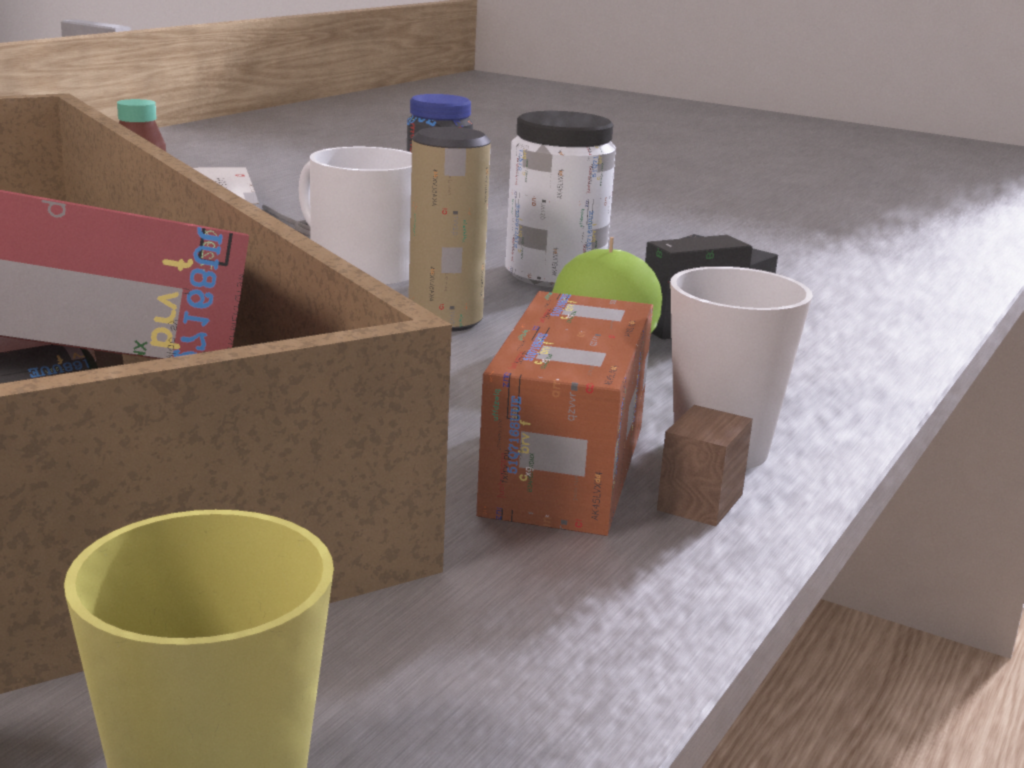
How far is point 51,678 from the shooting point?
0.49 meters

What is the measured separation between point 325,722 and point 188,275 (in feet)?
0.65

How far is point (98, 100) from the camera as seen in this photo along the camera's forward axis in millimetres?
1401

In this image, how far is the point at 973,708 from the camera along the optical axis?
177.3 centimetres

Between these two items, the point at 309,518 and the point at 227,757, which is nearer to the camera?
the point at 227,757

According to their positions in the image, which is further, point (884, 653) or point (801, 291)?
point (884, 653)

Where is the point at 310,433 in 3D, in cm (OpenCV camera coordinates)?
(-8.2, 2.0, 51.2)

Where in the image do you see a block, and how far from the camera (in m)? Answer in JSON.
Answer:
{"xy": [704, 464], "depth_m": 0.624}

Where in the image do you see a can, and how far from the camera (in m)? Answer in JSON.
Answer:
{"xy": [449, 223], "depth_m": 0.846}

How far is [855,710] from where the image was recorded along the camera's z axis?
1.75 metres

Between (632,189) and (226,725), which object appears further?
(632,189)

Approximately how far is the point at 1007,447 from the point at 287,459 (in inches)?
59.80

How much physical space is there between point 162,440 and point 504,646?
0.534ft

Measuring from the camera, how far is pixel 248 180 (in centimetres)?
117.4

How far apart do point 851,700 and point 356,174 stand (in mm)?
1191

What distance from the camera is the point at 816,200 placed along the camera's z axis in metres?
1.31

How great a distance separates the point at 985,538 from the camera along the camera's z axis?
1.86m

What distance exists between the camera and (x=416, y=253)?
86.4cm

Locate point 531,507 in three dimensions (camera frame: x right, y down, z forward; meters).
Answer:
(0.010, 0.061, 0.619)
